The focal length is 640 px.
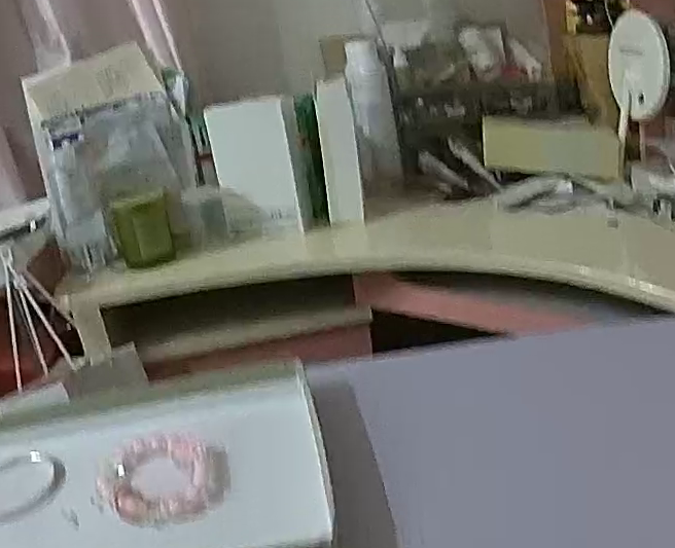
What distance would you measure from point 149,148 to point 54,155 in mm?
128

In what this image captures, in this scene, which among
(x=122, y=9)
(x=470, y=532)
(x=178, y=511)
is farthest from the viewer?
(x=122, y=9)

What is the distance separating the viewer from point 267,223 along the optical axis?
0.86 metres

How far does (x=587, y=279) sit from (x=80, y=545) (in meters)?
0.57

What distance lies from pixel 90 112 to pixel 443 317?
1.855ft

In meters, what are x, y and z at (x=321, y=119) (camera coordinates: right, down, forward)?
(-0.014, -0.207, 0.835)

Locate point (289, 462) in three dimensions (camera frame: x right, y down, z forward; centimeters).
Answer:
(-2.9, 11.8, 38.6)

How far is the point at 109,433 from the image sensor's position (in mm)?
437

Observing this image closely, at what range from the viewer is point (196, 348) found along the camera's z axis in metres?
0.81

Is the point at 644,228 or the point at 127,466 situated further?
the point at 644,228

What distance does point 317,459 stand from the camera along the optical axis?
386 millimetres

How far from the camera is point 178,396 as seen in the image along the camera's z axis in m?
0.45

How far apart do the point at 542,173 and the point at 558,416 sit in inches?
24.27

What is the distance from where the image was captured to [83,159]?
30.85 inches

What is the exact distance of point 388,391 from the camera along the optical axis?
1.493ft

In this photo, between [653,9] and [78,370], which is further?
[653,9]

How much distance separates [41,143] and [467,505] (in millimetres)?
781

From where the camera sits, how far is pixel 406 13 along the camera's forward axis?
1.07m

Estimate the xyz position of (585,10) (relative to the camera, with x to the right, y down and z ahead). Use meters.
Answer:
(0.457, -0.485, 1.008)

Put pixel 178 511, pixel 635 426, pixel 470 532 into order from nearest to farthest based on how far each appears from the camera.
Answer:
pixel 470 532
pixel 178 511
pixel 635 426

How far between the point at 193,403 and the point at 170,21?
74.6cm

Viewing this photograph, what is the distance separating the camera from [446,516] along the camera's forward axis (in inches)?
12.96
